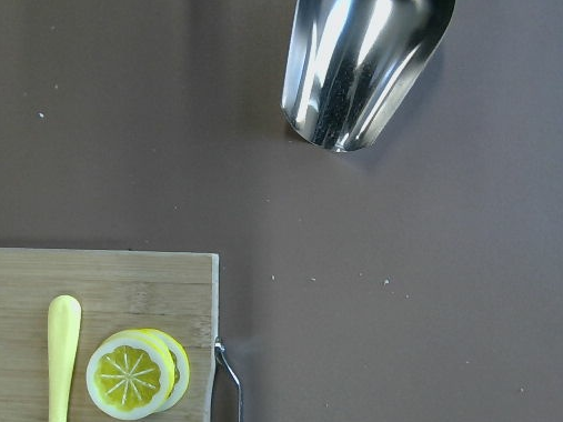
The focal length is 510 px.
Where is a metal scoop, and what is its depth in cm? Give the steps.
Location: (370, 23)
Edge pixels: (291, 41), (425, 62)
Size in pixels = sqrt((425 - 291)^2 + (62 - 41)^2) = 136 px
True size ≈ 8.7 cm
Depth = focal length * true size / size in pixels = 510 * 8.7 / 136 = 32.6 cm
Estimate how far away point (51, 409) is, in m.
0.358
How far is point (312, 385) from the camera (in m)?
0.371
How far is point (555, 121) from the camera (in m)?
0.355
